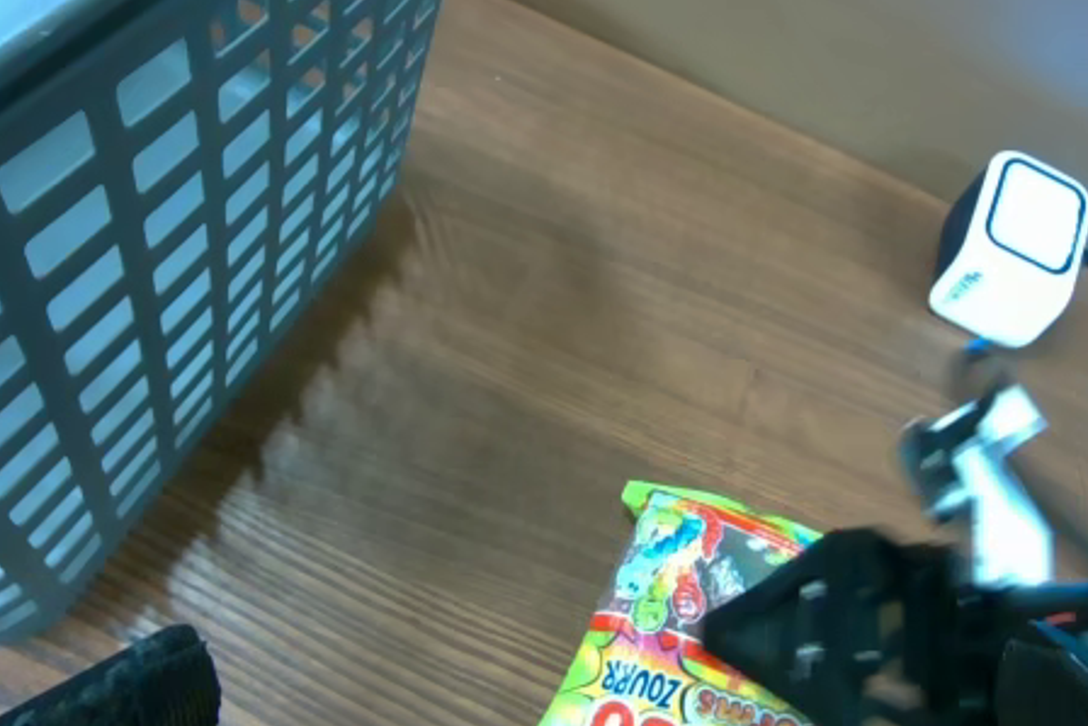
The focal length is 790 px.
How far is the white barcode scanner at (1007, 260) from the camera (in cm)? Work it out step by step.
Real size ≈ 13.9 cm
Edge pixels: (972, 332), (1053, 169)
Apparent size = √((1053 - 972)² + (332 - 169)²) = 182 px
Distance from the camera = focal length × real size / apparent size = 790 × 13.9 / 182 = 60.3 cm
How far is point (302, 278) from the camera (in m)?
0.385
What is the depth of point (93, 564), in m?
0.324
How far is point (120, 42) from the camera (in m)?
0.174
